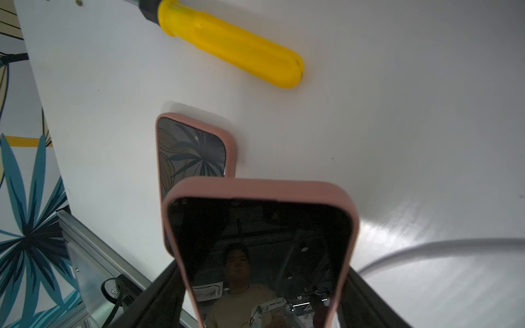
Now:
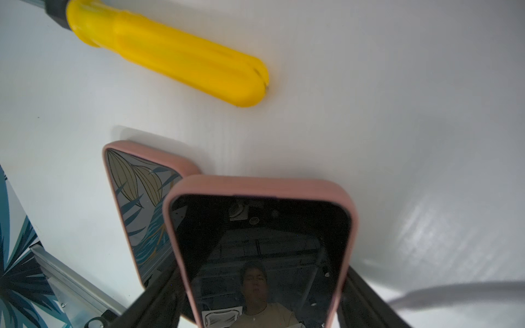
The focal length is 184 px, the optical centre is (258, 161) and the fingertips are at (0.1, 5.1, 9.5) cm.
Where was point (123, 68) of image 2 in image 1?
[185, 53]
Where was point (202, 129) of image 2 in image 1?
[244, 106]
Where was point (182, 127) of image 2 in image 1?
[226, 104]
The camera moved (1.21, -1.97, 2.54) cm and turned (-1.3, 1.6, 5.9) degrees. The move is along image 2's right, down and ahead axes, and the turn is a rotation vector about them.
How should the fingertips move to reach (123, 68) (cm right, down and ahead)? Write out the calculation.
In image 1: (185, 53)
Lens distortion: small
Corrected for the turn = (185, 53) rotated by (1.3, -1.6, -5.9) degrees = (167, 55)
Disparity in x = 167 - 123 = 44 px
Pixels from centre = 167 - 258 = -91 px
Depth = (focal length * move right - pixels from centre * move ahead) / disparity = (184 * 1.21 - (-91) * 2.54) / 44 = (222.64 - (-231.14)) / 44 = 453.78 / 44 = 10.3 cm
Right of the camera ≈ -7.6 cm
Down from the camera ≈ -4.9 cm
Offset = (right, down, depth) - fingertips = (-7.6, -4.9, 10.3) - (0.1, 5.1, 9.5) = (-7.7, -10.0, 0.8) cm
If I closed now, would that point be between the fingertips? no
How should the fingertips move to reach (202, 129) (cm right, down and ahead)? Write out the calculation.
In image 1: (244, 106)
Lens distortion: small
Corrected for the turn = (244, 106) rotated by (1.3, -1.6, -5.9) degrees = (233, 103)
Disparity in x = 233 - 202 = 31 px
Pixels from centre = 233 - 258 = -25 px
Depth = (focal length * move right - pixels from centre * move ahead) / disparity = (184 * 1.21 - (-25) * 2.54) / 31 = (222.64 - (-63.5)) / 31 = 286.14 / 31 = 9.2 cm
Right of the camera = (x - centre x) * depth / focal length = (202 - 258) * 9.2 / 184 = -2.8 cm
Down from the camera = (y - centre y) * depth / focal length = (129 - 161) * 9.2 / 184 = -1.6 cm
Offset = (right, down, depth) - fingertips = (-2.8, -1.6, 9.2) - (0.1, 5.1, 9.5) = (-2.9, -6.7, -0.3) cm
If I closed now, would that point be between the fingertips? no
